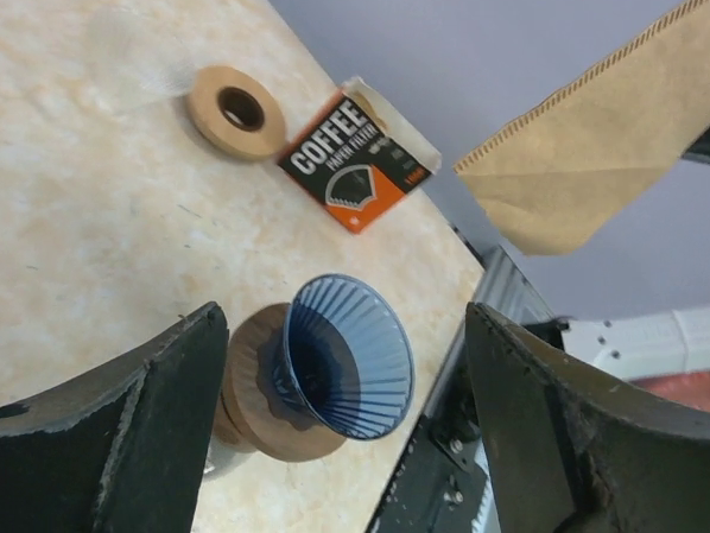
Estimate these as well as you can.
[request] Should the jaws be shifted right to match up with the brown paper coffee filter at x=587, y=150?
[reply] Yes
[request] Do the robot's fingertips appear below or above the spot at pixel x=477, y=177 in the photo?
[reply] In the photo, the robot's fingertips are below the spot at pixel x=477, y=177.
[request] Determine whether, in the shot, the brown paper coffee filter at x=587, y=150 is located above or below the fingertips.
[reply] In the shot, the brown paper coffee filter at x=587, y=150 is above the fingertips.
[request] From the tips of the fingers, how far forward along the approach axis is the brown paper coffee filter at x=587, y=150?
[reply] The brown paper coffee filter at x=587, y=150: 5.7 cm.
